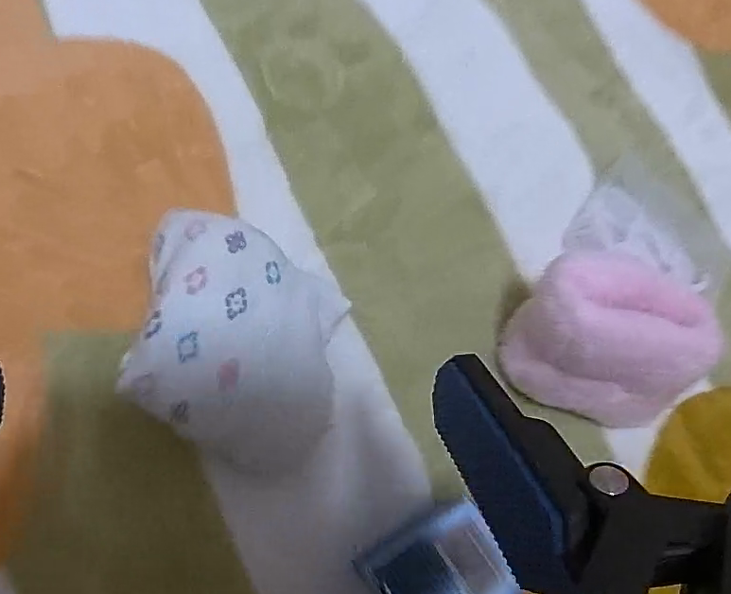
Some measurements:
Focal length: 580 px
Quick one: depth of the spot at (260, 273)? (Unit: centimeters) about 16.0 centimeters
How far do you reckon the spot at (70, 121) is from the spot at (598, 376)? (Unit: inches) about 8.2 inches
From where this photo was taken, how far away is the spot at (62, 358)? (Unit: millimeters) about 165 millimeters
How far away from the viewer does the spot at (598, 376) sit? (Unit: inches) about 7.1 inches
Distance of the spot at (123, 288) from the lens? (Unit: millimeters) about 179 millimeters
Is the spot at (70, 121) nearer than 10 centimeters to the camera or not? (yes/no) no
